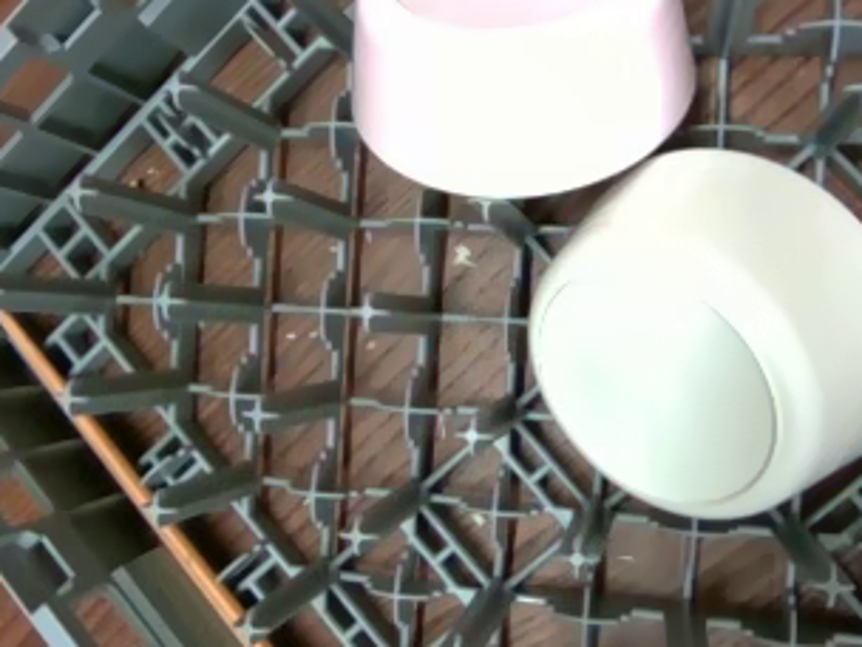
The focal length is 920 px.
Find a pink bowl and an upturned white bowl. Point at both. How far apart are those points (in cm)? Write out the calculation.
Pink bowl: pixel (520, 38), depth: about 26.2 cm
Upturned white bowl: pixel (718, 339), depth: about 25.0 cm
Difference across the image: about 10.1 cm
Depth difference = 26.2 - 25.0 = 1.2 cm
Straight-line distance = sqrt(difference across the image^2 + depth difference^2) = sqrt(10.1^2 + 1.2^2) = 10.2 cm
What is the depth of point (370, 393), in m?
0.400
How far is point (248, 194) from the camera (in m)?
0.399
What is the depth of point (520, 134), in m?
0.276
